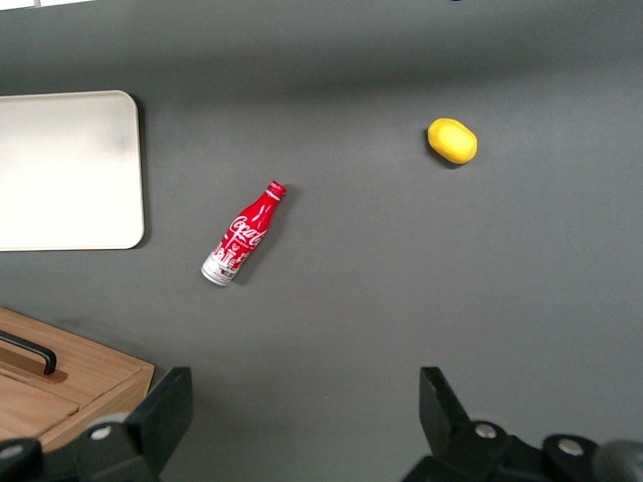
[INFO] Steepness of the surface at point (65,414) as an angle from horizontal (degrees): 89
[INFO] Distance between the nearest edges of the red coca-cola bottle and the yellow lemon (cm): 23.5
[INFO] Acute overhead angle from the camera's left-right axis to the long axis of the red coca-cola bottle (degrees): 52
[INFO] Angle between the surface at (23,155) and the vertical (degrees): 90
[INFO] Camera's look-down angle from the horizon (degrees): 84
